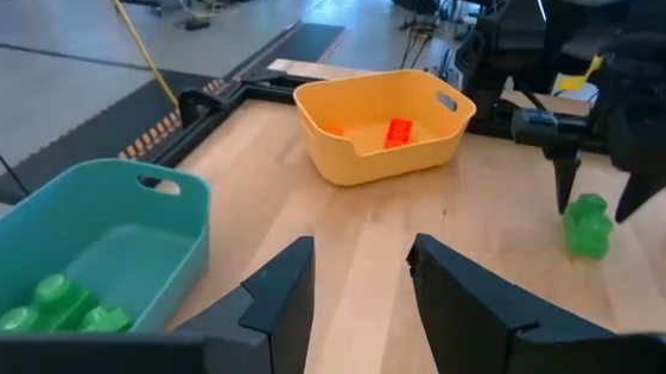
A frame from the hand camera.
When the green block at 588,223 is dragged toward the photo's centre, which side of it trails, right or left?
right
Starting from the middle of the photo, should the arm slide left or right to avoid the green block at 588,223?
left
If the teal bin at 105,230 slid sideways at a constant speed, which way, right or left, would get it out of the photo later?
right
